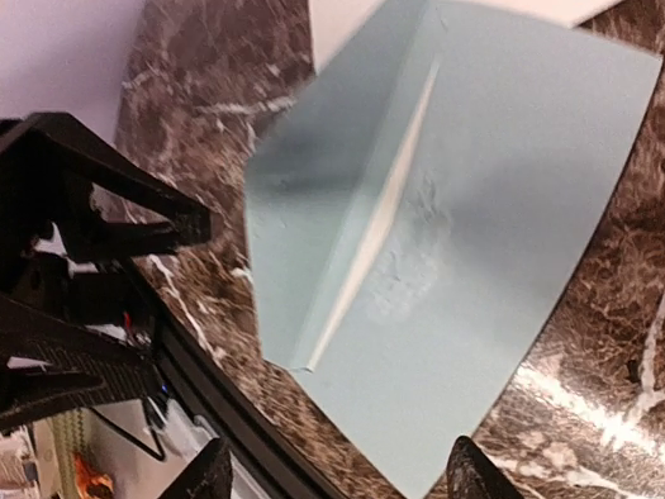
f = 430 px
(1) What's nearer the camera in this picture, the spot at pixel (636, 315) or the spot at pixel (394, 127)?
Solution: spot at pixel (636, 315)
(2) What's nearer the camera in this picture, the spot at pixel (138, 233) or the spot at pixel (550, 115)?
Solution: spot at pixel (550, 115)
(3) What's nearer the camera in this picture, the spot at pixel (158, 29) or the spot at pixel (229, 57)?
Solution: spot at pixel (229, 57)
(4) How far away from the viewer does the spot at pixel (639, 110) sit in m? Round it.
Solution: 0.12
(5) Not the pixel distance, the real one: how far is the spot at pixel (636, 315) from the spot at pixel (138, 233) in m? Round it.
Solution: 0.19
